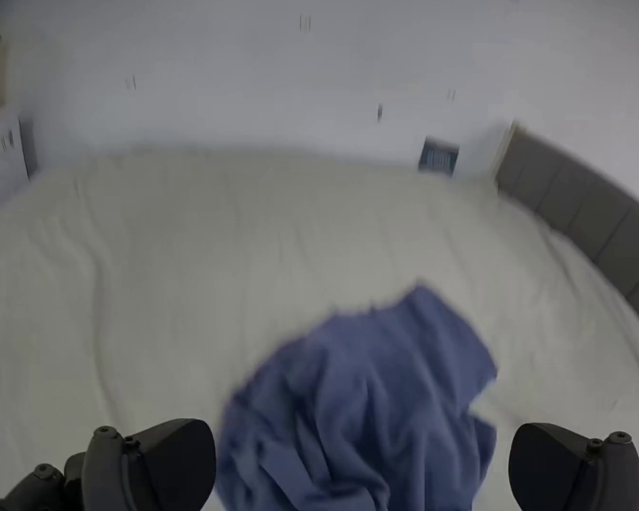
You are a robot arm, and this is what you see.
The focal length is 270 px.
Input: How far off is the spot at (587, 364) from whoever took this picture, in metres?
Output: around 0.312 m
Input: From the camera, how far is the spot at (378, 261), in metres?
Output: around 0.468 m
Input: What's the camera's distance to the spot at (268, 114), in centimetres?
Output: around 92.9 cm
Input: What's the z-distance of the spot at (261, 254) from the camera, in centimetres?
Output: around 44.2 cm
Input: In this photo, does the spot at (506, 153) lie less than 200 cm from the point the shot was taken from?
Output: yes
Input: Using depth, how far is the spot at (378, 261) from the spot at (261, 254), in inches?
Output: around 7.9 in
